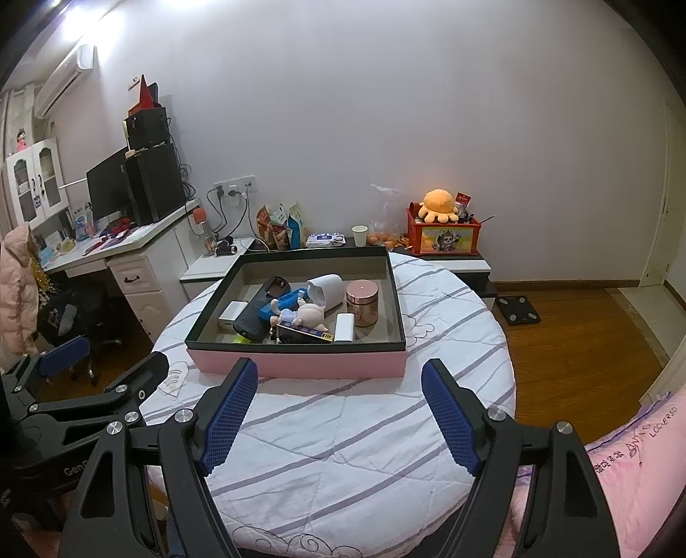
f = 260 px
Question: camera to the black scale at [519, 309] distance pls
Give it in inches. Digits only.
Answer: 53.2

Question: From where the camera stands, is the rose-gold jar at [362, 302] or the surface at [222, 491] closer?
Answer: surface at [222, 491]

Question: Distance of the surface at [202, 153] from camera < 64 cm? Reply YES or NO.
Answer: NO.

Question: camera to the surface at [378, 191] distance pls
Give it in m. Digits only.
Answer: 1.140

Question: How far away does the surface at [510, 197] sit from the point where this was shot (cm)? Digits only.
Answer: 117.5

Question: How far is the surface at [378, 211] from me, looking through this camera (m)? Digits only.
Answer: 1.226

